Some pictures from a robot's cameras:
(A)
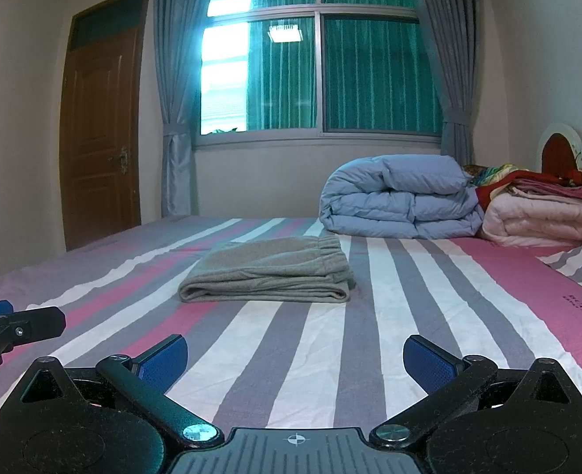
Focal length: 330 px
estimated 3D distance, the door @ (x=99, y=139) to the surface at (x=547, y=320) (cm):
240
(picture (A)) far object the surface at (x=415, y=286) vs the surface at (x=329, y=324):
surface at (x=415, y=286)
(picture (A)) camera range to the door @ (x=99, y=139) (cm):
188
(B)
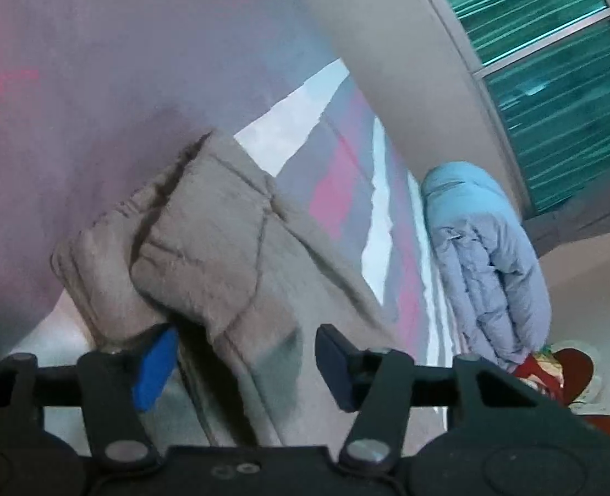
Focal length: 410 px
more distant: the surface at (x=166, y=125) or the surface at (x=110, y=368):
surface at (x=166, y=125)
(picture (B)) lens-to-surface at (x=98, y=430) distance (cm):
6
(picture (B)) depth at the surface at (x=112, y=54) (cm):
20
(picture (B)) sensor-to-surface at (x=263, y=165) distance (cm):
31
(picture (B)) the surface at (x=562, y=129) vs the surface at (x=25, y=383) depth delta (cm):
144
